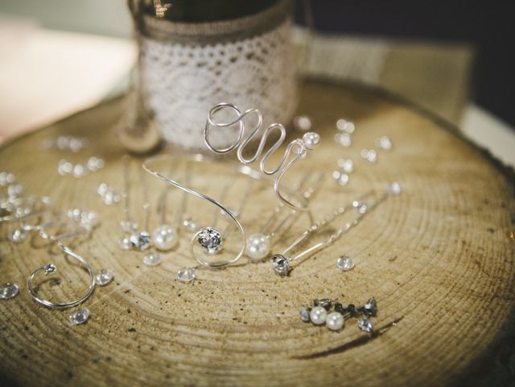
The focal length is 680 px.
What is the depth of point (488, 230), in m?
0.279
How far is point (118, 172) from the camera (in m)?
0.328
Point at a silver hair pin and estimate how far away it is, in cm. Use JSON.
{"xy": [358, 205], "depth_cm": 29.5}
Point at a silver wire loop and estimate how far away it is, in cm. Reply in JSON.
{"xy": [243, 143], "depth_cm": 27.0}
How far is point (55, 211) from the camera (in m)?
0.306
